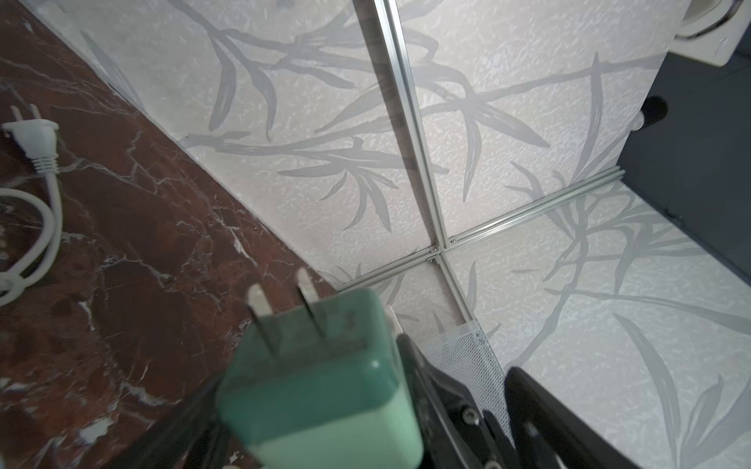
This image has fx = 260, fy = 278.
Which way is the plug seen at (317, 386), left or right of the gripper jaws?
left
If I'm looking through this camera, how far away is the plug seen at (317, 386), in centimeters? Leave out the unit.
5.3
